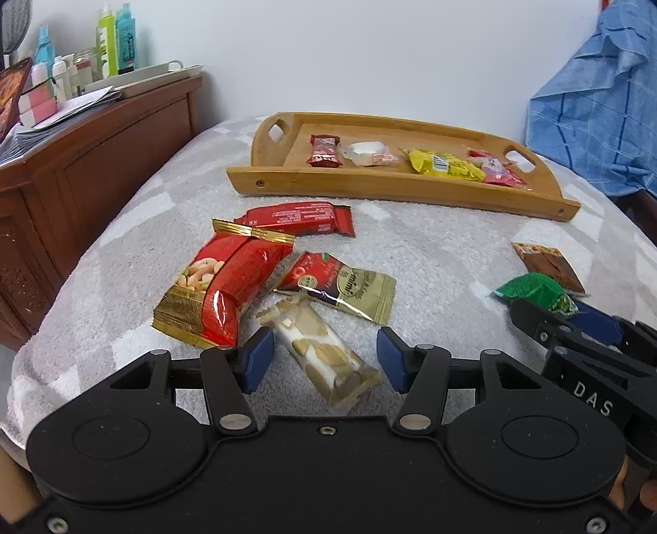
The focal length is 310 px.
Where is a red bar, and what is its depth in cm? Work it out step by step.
Location: (299, 218)
Edges: (239, 217), (352, 219)
Size in pixels = sqrt((352 - 239)^2 + (219 - 217)^2) = 113 px
Physical size: about 9.2 cm
Distance from the camera = focal length * physical size / size in pixels = 310 * 9.2 / 113 = 25.2 cm
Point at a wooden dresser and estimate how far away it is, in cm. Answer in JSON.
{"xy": [83, 172], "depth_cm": 26.3}
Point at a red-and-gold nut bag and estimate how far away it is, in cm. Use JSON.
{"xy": [217, 288], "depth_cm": 15.7}
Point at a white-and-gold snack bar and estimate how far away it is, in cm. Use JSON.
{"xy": [315, 349], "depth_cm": 15.3}
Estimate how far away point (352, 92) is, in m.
0.631
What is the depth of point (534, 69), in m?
0.540
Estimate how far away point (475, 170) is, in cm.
29.9
